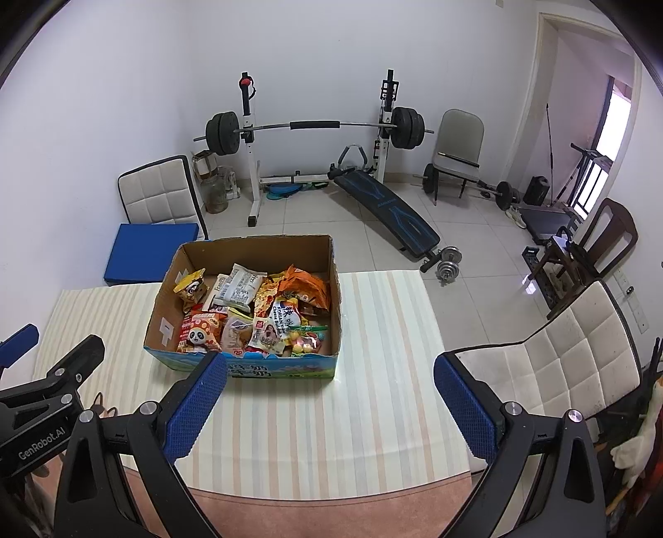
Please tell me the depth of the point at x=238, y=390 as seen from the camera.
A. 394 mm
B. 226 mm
A. 394 mm
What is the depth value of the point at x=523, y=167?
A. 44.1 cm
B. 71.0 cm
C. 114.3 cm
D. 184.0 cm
D. 184.0 cm
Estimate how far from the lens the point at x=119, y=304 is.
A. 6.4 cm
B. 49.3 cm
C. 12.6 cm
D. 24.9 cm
B. 49.3 cm
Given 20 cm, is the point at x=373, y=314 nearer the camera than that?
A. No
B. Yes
A. No
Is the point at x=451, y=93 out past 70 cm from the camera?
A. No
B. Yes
B. Yes
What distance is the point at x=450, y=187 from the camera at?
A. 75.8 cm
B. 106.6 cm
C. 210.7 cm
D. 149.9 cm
C. 210.7 cm
